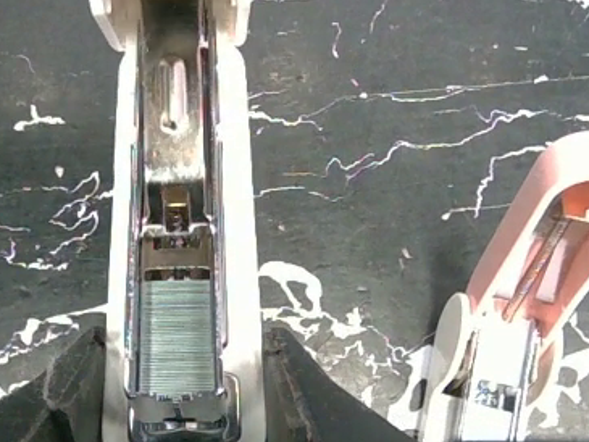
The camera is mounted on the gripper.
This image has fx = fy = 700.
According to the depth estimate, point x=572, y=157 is 159mm from the camera.
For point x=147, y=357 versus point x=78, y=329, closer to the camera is point x=147, y=357.
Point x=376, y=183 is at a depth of 226mm.
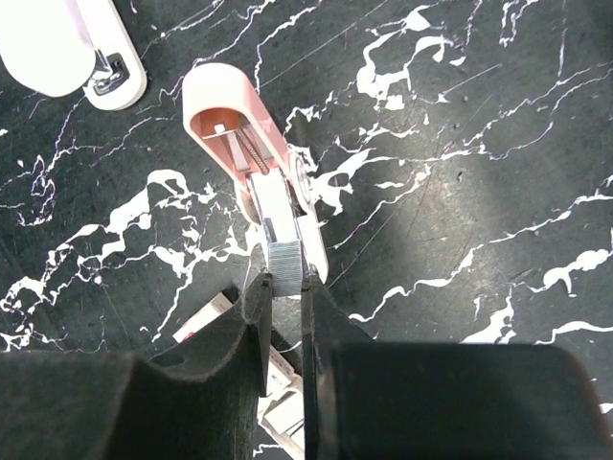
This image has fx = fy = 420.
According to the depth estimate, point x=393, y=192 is 188mm from the camera.
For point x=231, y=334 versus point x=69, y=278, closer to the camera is point x=231, y=334.
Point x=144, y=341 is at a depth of 221mm.
